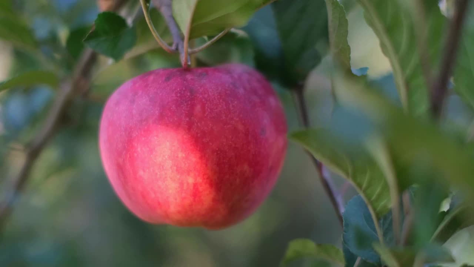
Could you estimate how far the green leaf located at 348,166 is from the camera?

It's 10.0 inches away.

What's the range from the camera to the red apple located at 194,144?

Approximately 10.8 inches.

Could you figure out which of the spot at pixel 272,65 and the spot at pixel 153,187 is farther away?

The spot at pixel 272,65 is more distant.

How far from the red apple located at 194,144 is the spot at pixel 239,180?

It's about 1.1 inches.

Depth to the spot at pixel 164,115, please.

Depth: 10.8 inches.

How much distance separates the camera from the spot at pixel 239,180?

The depth is 11.2 inches.

